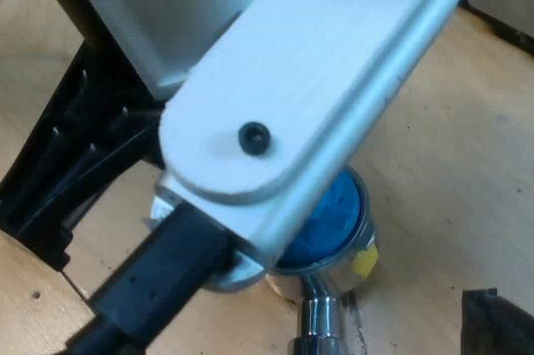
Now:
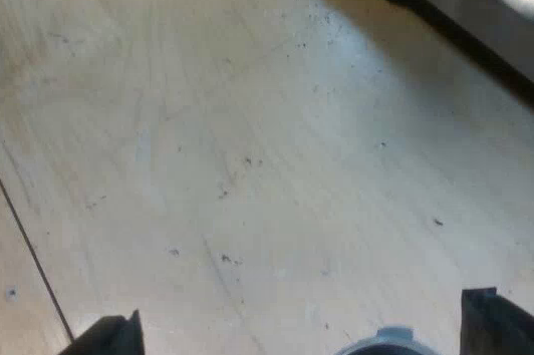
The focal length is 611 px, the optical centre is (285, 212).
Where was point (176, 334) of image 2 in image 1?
[127, 217]
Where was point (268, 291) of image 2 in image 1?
hidden
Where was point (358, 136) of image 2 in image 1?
hidden
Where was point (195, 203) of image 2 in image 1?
hidden
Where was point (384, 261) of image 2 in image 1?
hidden
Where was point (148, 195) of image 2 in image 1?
hidden
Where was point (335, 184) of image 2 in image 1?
hidden
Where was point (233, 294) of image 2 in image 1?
hidden
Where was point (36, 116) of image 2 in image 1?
out of view
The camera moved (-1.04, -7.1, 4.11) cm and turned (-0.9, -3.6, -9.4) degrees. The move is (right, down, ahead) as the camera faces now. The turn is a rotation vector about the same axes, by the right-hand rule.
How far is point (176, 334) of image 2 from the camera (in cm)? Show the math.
In image 1: (127, 217)
Lens distortion: small
Corrected for the turn = (127, 217) rotated by (0.9, 3.6, 9.4) degrees = (169, 185)
Shift in y = 185 − 334 = -149 px
Pixels from centre = 185 − 212 = -27 px
Depth = (focal length × move down − pixels from centre × move ahead) / shift = (611 × (-7.1) − (-27) × 4.11) / (-149) = (-4338.1 − (-110.97)) / (-149) = -4227.13 / (-149) = 28.4 cm
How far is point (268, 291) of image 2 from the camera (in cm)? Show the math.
In image 1: hidden, so can't triangulate
Depth ≈ 28.9 cm
